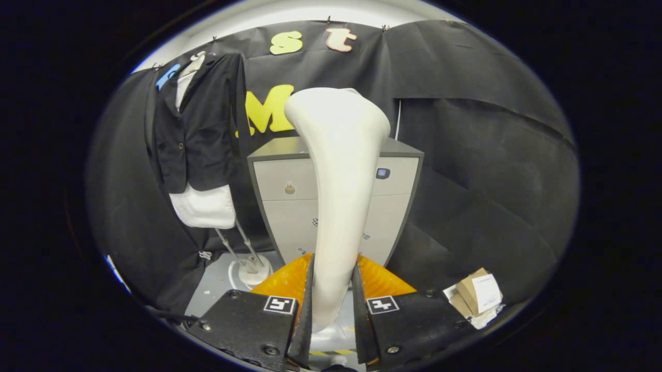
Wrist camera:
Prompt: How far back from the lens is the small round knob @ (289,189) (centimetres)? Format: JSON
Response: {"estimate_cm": 23.0}

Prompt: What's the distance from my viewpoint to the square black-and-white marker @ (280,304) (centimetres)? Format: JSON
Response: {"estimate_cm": 5.7}

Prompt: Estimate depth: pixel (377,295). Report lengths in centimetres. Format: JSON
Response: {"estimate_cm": 7.4}

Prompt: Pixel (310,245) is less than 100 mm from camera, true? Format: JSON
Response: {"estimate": false}

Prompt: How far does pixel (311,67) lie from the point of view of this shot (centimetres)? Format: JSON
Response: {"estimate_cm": 42.3}

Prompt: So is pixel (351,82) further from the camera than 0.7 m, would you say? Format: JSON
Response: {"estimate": false}

